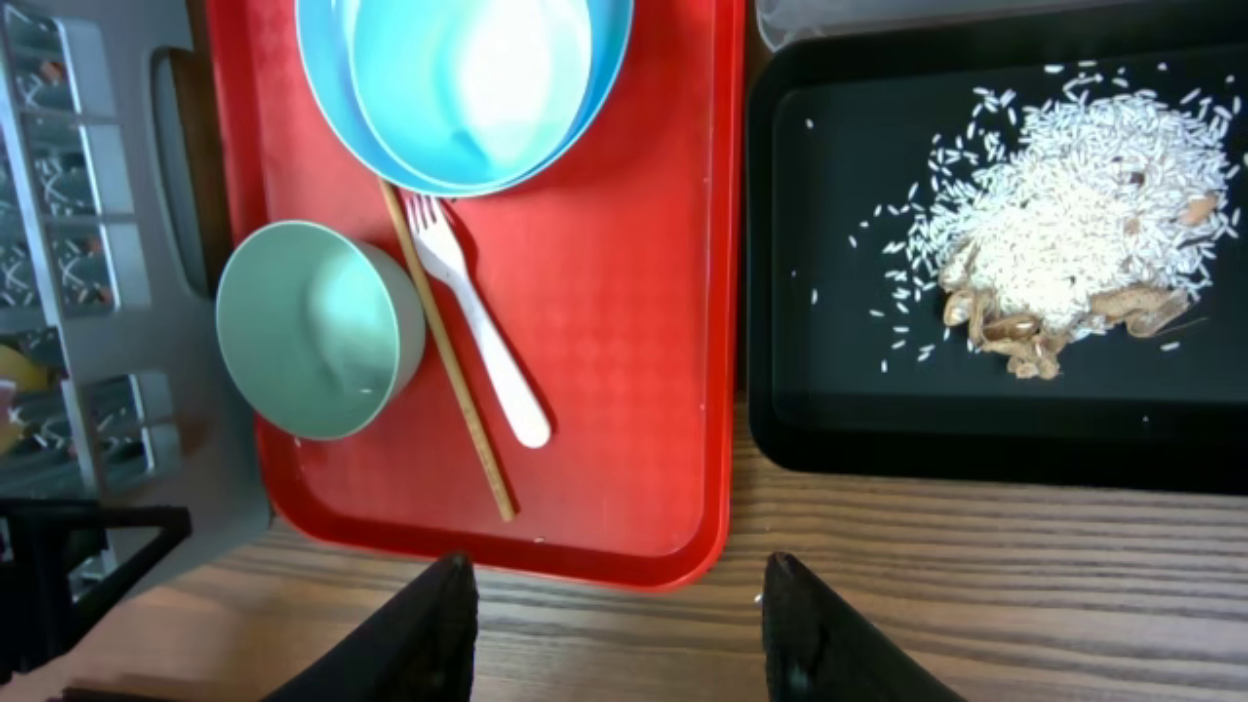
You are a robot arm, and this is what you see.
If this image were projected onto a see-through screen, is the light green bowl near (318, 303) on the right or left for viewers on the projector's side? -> left
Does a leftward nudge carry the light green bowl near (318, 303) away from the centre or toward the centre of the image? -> away from the centre
